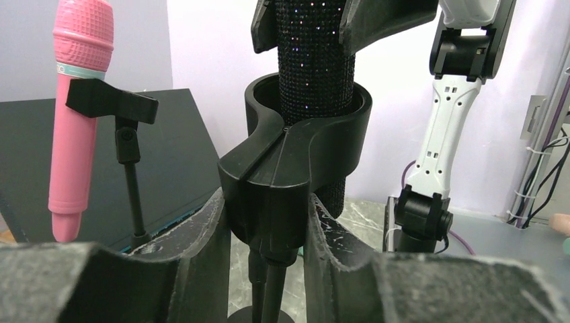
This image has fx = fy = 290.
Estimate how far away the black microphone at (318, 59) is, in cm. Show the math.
Physical span: about 3.5 cm
Edges: (278, 62), (354, 58)
Span in the image = sqrt((354 - 278)^2 + (62 - 58)^2) = 76 px
Distance from the camera = focal length * physical span / span in the image = 290 * 3.5 / 76 = 13.4 cm
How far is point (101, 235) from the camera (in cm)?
49.3
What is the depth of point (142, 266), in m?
0.049
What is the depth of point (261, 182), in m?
0.110
